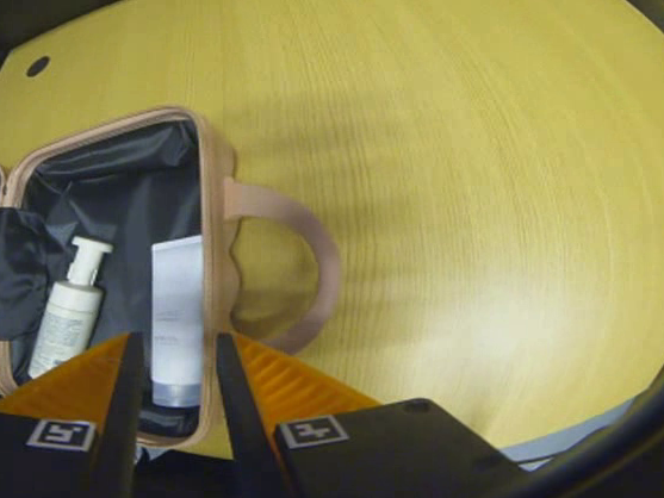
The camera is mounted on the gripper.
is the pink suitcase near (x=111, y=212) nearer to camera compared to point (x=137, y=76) Yes.
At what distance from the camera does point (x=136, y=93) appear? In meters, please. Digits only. 0.332
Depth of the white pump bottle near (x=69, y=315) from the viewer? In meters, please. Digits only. 0.261
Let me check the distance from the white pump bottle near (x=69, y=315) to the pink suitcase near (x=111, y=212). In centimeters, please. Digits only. 12.1
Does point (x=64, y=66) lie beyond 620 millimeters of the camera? No.
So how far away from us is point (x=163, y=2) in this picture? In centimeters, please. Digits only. 36.3
